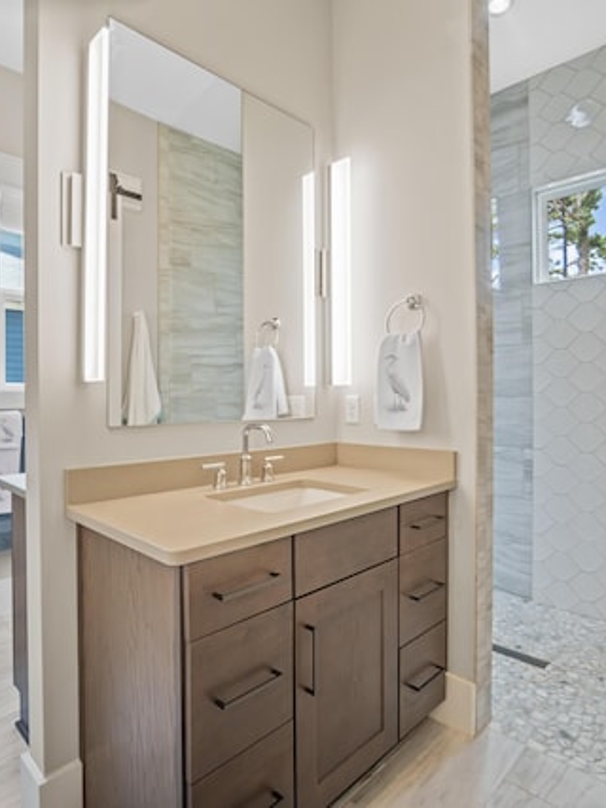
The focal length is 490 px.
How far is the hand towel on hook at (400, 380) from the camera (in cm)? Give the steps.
Opposite edges: (400, 332), (399, 432)
Physical span ≈ 38.6 cm
Span in the image = √((400 - 399)² + (432 - 332)²) = 100 px
Depth = focal length · physical span / span in the image = 490 · 38.6 / 100 = 189.1 cm
